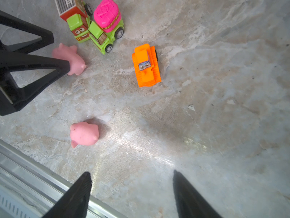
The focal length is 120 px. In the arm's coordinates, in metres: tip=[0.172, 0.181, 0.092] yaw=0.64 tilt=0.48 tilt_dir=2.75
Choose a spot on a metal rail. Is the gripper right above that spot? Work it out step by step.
Metal rail: at (23, 170)
Going straight down, the gripper lands at: (146, 143)
Error right in the picture ≈ -0.244 m
Error up in the picture ≈ -0.070 m
Picture right, in the arm's axes = (cos(yaw), sin(yaw)) = (cos(0.64), sin(0.64)) = (0.802, 0.597)
Picture up, in the arm's axes = (-sin(yaw), cos(yaw)) = (-0.597, 0.802)
Move = error right × picture right + error up × picture up = -0.244 × (0.802, 0.597) + (-0.070) × (-0.597, 0.802) = (-0.154, -0.202) m
New position = tip + move = (0.172, 0.181) + (-0.154, -0.202) = (0.018, -0.021) m
Length of the move = √((-0.154)² + (-0.202)²) = 0.254 m
Lined up (within 0.02 m)? 0.254 ≥ 0.02, so no
